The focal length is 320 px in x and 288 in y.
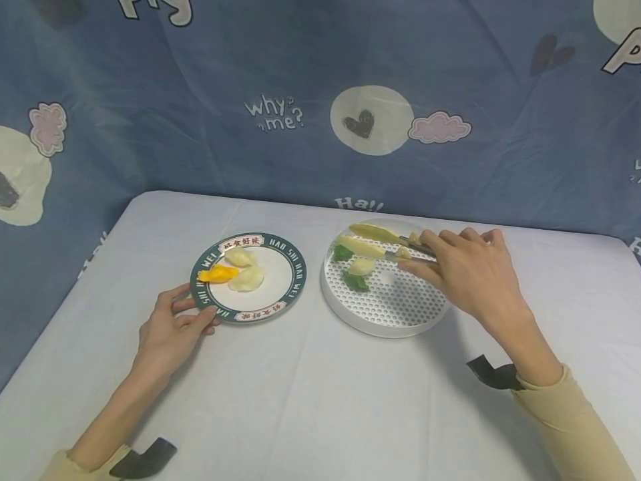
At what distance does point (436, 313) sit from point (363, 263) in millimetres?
152

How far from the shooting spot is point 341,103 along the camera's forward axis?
464 mm

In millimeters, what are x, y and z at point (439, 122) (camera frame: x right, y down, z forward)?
(178, -195, 465)

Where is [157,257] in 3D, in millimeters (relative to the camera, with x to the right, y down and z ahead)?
(-269, 32, 566)

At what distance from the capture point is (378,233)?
507 mm

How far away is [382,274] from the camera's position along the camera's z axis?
55.3 cm

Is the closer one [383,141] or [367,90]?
[367,90]

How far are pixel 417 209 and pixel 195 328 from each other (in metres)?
0.456

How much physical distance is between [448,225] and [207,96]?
519mm

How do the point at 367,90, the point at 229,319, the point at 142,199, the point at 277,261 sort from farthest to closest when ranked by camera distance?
the point at 142,199 > the point at 277,261 > the point at 229,319 > the point at 367,90

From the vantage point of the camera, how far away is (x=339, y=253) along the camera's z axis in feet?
1.809

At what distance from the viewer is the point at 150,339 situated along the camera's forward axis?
0.411 meters

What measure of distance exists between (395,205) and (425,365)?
334mm

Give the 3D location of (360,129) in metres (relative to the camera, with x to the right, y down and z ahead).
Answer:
(0.063, -0.190, 0.494)

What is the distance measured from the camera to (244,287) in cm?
53.0

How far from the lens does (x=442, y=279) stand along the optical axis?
387mm

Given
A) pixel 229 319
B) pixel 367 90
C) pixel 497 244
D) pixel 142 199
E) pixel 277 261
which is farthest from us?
pixel 142 199

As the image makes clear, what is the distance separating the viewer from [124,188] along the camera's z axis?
0.624m

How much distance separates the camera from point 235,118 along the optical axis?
527 mm

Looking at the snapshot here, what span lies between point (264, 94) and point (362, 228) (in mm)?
263

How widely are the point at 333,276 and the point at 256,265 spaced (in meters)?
0.130

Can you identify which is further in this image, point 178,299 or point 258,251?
point 258,251

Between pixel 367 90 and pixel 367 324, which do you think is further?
pixel 367 324
